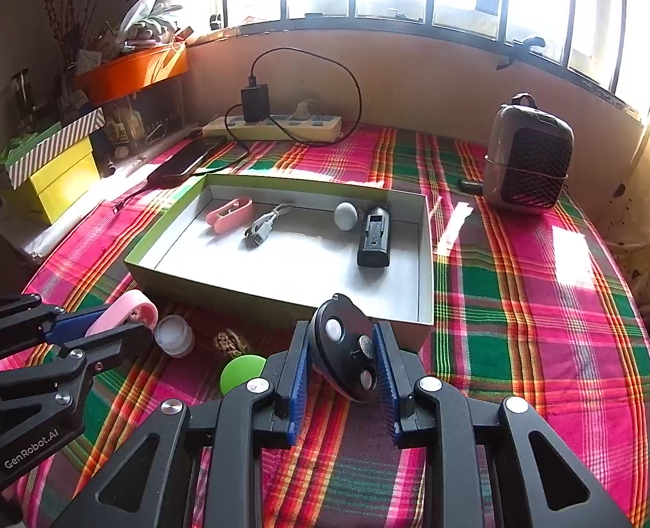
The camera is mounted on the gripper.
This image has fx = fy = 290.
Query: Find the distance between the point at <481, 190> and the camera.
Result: 33.2cm
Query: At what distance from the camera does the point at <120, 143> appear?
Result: 47.0cm
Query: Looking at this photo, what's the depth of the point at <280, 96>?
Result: 52.0cm
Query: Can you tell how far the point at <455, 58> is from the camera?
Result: 37.3cm
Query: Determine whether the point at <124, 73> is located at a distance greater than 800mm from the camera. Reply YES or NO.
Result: NO
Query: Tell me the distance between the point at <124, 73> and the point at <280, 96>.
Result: 33.1cm
